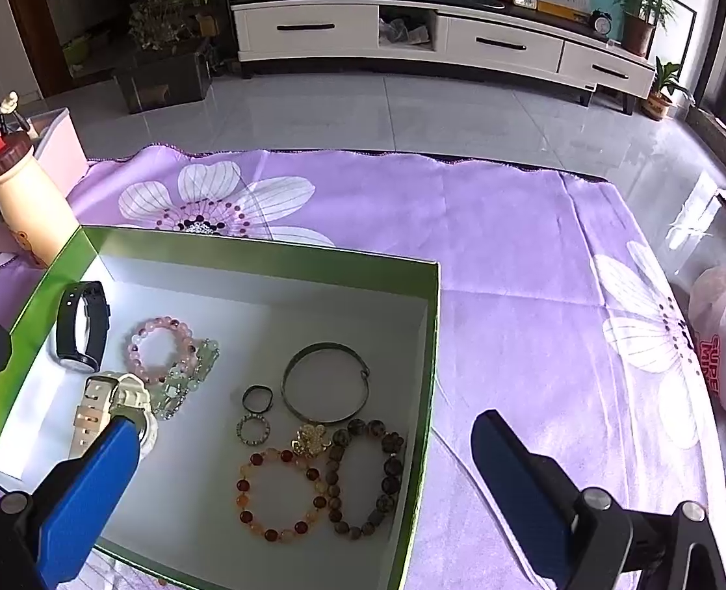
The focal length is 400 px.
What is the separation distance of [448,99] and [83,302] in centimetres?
158.9

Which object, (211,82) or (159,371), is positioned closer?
(159,371)

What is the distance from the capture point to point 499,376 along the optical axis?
28.0 centimetres

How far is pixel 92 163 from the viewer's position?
43.0 cm

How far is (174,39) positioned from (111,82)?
0.66 meters

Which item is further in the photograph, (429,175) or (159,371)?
(429,175)

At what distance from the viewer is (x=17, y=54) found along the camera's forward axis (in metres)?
1.38

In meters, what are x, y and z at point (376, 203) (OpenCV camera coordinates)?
(0.014, -0.089, 0.386)

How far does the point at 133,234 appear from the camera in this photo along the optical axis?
25.8 cm

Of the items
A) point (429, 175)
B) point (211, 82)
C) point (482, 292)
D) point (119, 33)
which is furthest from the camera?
point (119, 33)

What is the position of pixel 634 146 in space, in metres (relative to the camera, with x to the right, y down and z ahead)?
(1.303, -0.688, 1.473)

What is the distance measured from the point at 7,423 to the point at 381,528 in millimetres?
267

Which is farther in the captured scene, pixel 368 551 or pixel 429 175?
pixel 429 175

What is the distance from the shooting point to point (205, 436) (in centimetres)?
23.7

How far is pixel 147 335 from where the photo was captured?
0.919ft

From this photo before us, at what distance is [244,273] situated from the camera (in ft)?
0.91

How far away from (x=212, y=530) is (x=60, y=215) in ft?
1.07

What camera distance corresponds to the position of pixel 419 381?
0.25m

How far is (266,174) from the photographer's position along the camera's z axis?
412 mm

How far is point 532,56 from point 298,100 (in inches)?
41.98

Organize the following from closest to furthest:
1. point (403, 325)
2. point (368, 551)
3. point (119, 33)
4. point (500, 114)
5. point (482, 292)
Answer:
point (368, 551) → point (403, 325) → point (482, 292) → point (500, 114) → point (119, 33)

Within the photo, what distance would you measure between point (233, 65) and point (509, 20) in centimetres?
125.0

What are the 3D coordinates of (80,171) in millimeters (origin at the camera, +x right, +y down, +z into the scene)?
(-362, -166, 410)
